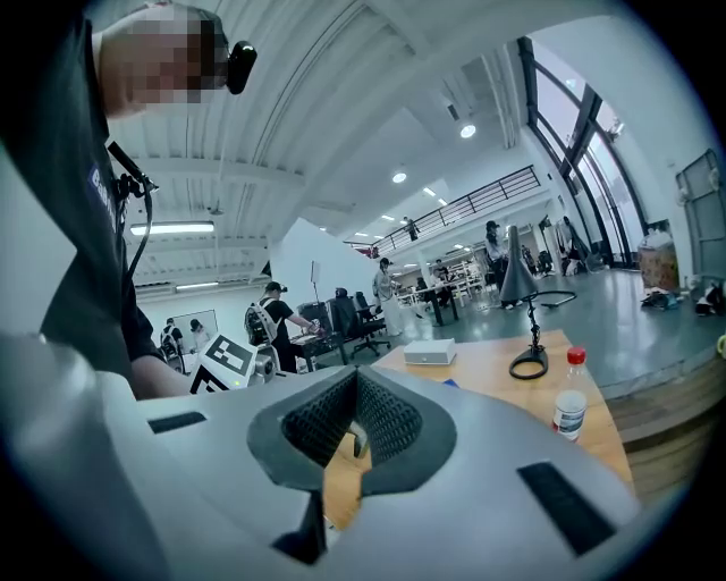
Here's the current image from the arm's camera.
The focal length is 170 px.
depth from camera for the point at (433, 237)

17.3 feet

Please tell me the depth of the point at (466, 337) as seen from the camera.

6.7 feet

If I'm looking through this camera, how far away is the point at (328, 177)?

6.1 feet

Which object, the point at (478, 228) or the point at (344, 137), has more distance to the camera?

the point at (478, 228)

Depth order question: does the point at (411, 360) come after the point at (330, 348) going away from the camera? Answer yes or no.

no

